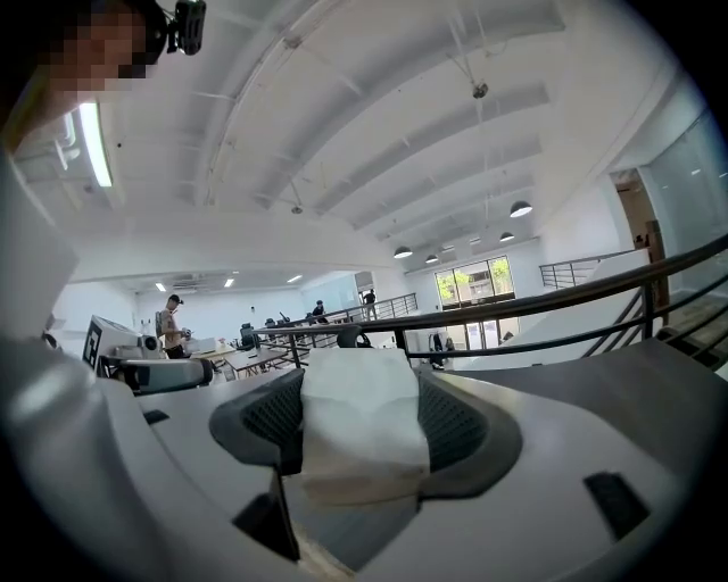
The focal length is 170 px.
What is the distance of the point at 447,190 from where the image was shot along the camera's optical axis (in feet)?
13.70

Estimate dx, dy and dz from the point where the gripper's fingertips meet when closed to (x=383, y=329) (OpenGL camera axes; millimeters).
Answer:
(139, -195, -958)

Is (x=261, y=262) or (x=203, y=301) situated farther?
(x=203, y=301)

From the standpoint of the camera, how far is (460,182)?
12.532 feet

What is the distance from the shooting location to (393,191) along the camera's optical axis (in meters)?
4.23

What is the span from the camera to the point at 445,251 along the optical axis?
6879 millimetres

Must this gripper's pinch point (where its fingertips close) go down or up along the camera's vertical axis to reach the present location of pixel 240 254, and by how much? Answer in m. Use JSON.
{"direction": "up", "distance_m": 0.763}

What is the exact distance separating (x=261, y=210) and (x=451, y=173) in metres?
4.68

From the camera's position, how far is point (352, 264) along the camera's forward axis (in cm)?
535.7

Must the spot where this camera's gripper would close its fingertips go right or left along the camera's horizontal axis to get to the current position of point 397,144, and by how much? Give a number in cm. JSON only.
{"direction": "right", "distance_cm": 67.4}

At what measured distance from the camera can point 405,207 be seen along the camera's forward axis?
4917 millimetres

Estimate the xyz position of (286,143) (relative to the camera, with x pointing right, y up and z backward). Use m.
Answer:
(-1.229, 2.341, -2.124)

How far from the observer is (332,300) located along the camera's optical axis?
21.738 feet

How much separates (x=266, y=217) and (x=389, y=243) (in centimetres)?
504.5

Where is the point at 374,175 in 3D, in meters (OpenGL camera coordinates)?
(0.255, 2.474, -3.316)

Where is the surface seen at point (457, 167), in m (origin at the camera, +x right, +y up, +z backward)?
(2.314, 2.988, -3.366)

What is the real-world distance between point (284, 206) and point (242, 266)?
5.777 ft

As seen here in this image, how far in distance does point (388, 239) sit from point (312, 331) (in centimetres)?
614.0

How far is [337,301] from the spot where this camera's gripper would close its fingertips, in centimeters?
653.9

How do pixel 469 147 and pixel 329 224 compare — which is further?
pixel 329 224

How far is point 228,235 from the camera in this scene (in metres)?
2.79

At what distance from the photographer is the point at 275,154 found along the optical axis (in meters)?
2.23

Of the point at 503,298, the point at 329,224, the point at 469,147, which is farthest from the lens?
the point at 503,298

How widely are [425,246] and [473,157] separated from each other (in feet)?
14.62

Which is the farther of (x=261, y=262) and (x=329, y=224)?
(x=329, y=224)

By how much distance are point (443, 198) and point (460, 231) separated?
243.2 cm

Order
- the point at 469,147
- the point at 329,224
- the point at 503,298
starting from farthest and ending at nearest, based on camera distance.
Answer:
1. the point at 503,298
2. the point at 329,224
3. the point at 469,147
